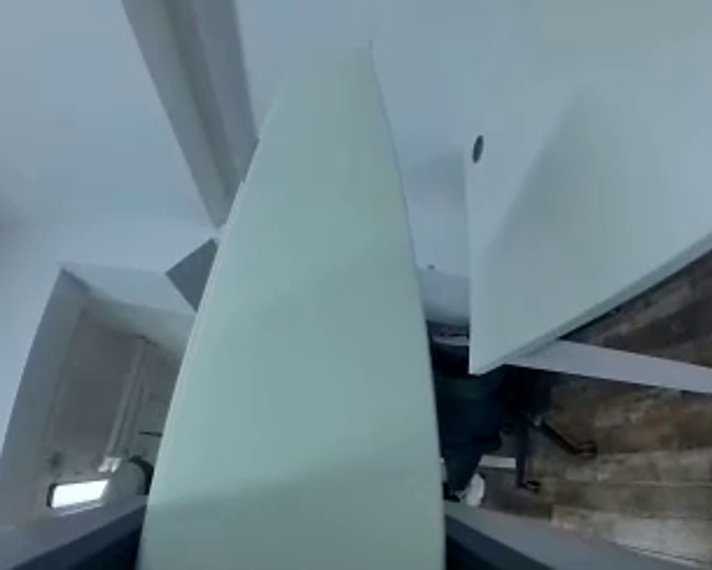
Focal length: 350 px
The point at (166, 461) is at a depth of 8 cm.
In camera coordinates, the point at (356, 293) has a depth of 11 cm.
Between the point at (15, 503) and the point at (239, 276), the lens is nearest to the point at (239, 276).
